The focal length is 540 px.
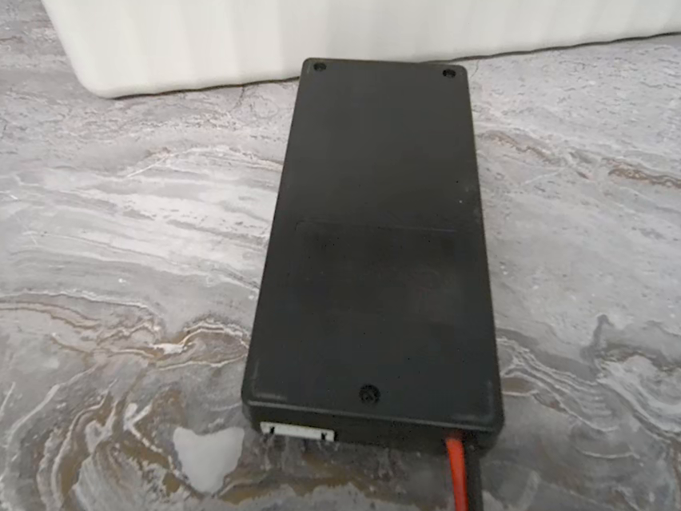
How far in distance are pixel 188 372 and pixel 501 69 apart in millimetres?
199

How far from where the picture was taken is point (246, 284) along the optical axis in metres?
0.192

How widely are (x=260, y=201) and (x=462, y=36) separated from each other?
0.408ft

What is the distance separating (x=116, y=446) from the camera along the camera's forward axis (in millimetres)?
158

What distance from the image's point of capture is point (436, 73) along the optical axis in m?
0.217

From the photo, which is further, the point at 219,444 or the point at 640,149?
the point at 640,149

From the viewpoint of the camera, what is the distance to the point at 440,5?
239 mm

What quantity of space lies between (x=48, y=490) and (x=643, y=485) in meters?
0.168

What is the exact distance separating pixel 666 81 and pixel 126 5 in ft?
0.816

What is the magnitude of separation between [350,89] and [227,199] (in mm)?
63

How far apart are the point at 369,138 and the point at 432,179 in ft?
0.091

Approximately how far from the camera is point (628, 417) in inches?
6.67

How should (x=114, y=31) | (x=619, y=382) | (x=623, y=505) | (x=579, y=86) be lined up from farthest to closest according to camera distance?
(x=579, y=86) > (x=114, y=31) > (x=619, y=382) > (x=623, y=505)

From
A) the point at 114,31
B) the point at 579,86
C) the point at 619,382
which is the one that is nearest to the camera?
the point at 619,382

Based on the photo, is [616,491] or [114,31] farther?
[114,31]

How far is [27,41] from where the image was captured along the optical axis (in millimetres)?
277

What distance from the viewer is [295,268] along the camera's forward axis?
16.6 centimetres

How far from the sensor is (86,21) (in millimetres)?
216

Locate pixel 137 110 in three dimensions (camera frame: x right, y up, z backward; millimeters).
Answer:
(-96, 63, -244)

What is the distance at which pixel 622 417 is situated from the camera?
169mm

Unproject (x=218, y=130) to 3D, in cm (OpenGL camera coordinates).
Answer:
(-5.6, 5.2, -23.6)

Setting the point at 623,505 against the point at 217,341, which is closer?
the point at 623,505

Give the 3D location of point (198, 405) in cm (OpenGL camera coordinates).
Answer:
(-4.5, -4.3, -16.6)
